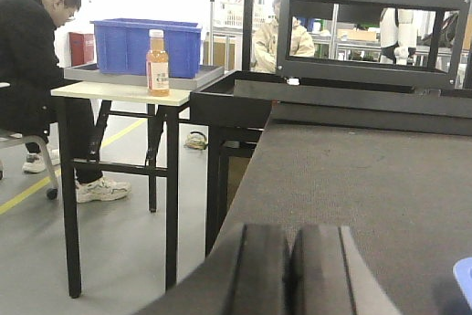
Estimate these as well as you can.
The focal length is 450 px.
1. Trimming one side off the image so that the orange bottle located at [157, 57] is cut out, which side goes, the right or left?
left
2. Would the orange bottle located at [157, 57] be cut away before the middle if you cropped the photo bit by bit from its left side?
yes
